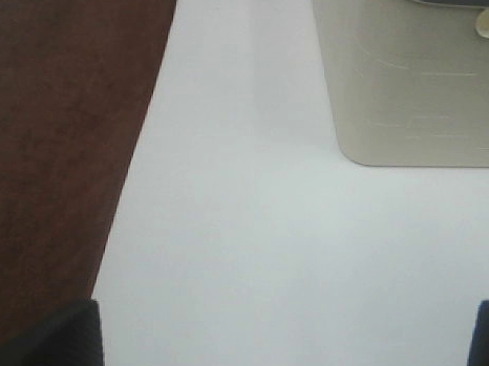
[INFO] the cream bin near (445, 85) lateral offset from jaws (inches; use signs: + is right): 5.3
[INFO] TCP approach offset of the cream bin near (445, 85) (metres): 0.327
